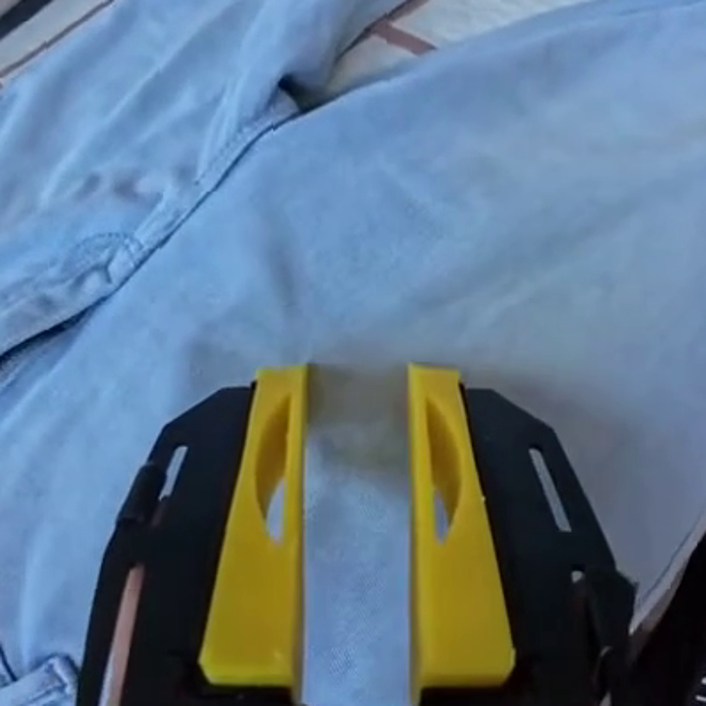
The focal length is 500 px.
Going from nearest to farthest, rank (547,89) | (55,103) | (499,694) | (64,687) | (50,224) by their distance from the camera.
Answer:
(499,694), (64,687), (50,224), (547,89), (55,103)

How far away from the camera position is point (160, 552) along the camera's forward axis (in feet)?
0.245

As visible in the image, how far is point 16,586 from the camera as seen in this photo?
166mm

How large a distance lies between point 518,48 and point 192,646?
1.071 ft

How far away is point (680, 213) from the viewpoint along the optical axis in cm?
22.9

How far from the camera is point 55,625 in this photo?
0.528ft

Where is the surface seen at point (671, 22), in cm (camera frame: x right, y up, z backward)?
(24.1, 25.1, -28.2)

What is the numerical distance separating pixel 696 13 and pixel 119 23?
46.1 cm

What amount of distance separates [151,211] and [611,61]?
0.952 ft

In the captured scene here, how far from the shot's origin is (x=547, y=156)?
235 mm

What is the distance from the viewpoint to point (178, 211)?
21.3cm

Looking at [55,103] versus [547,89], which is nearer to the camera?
[547,89]

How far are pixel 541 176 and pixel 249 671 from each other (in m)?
0.241

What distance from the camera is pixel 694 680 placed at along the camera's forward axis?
9.85 inches

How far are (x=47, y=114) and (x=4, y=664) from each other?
13.83 inches

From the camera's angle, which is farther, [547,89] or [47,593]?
[547,89]

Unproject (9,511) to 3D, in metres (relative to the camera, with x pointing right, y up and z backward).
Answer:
(-0.147, -0.066, -0.174)

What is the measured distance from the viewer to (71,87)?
30.9 centimetres

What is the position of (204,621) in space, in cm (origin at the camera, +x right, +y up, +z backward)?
(-2.2, -3.9, -6.5)

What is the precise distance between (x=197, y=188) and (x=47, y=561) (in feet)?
0.572

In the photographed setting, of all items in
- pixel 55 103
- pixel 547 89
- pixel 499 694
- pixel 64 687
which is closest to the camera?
pixel 499 694

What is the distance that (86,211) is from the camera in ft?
0.698
